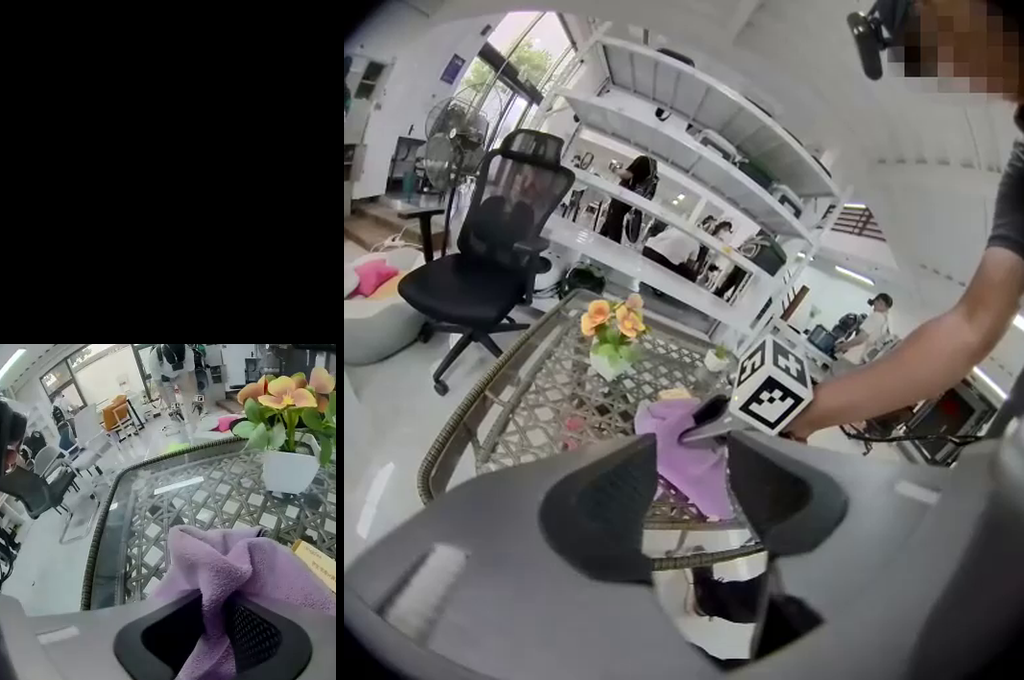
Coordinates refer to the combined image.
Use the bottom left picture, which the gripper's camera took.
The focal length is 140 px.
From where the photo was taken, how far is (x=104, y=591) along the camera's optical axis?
0.183 metres

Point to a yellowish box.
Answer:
(328, 572)

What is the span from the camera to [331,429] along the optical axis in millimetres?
71

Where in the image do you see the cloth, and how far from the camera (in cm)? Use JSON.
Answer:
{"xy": [234, 568], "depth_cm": 8.6}

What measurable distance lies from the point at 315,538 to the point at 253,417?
0.163m

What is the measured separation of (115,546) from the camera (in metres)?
0.226

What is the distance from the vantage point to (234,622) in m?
0.072

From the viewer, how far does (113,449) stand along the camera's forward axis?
2.753 meters

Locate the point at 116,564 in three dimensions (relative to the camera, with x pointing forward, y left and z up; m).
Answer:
(0.205, 0.075, -0.072)

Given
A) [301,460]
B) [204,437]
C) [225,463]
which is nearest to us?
[301,460]

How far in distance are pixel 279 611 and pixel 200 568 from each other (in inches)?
2.29

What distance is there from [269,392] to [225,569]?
17.9cm

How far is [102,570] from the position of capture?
8.07 inches

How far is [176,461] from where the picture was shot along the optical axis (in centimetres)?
31.7

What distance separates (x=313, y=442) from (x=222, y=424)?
5.452 ft

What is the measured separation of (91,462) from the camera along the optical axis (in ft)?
5.087

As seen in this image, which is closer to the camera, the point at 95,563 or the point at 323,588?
the point at 323,588

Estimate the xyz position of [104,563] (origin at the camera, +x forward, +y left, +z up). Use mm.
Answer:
(211, 96, -73)

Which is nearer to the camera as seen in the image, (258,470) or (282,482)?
(282,482)
